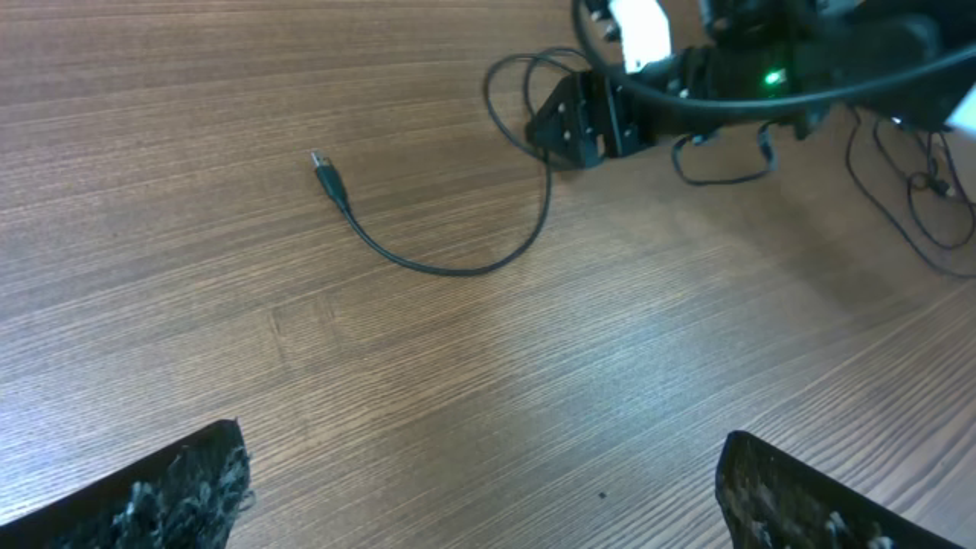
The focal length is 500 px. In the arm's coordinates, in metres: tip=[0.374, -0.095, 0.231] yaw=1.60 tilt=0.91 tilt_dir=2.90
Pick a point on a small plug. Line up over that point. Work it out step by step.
Small plug: pixel (327, 174)
Where the gripper would land: (360, 476)
Offset right in the picture ≈ -0.047 m
Offset up in the picture ≈ 0.210 m
Picture right, in the arm's axes = (cos(yaw), sin(yaw)) = (cos(1.60), sin(1.60)) = (-0.029, 1.000)
Picture up, in the arm's axes = (-sin(yaw), cos(yaw)) = (-1.000, -0.029)
Move = offset right * picture right + offset up * picture up = -0.047 * (-0.029, 1.000) + 0.210 * (-1.000, -0.029) = (-0.209, -0.053) m
Goal = tip + move = (0.374, -0.095) + (-0.209, -0.053) = (0.165, -0.148) m
Distance to move = sqrt((-0.209)^2 + (-0.053)^2) = 0.216 m
Lined up to begin with (within 0.02 m)? 0.216 >= 0.02, so no
